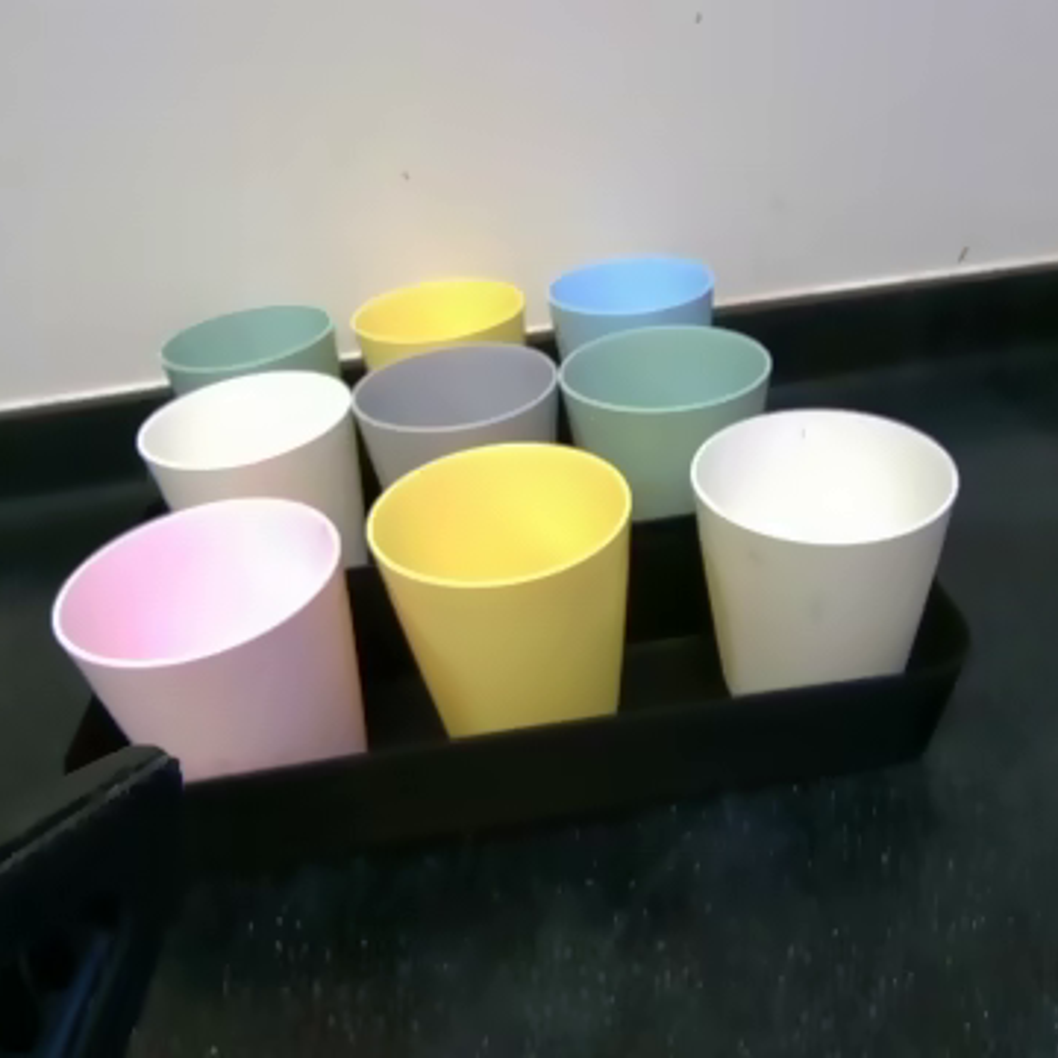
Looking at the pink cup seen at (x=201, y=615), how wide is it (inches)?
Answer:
About 2.7 in
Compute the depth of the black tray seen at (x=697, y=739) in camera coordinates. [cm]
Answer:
About 27.8 cm
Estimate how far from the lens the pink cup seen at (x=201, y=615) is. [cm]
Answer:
About 29.1 cm
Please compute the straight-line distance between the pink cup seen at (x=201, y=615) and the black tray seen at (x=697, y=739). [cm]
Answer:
About 15.5 cm
